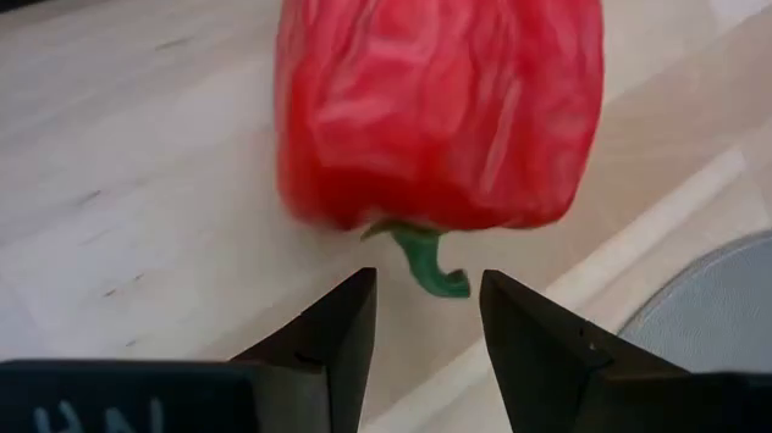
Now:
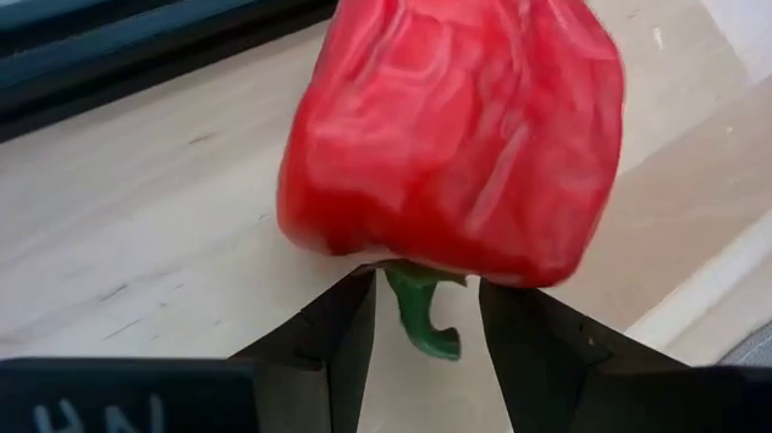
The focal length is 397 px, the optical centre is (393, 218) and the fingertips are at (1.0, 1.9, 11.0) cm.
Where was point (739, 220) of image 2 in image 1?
[695, 160]
